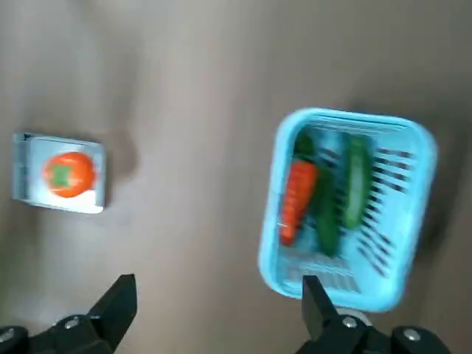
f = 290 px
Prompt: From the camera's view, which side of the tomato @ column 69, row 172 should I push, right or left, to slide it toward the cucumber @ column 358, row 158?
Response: left

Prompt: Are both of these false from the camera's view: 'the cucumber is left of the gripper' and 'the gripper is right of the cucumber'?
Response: yes

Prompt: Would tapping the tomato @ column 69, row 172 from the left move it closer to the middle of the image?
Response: yes

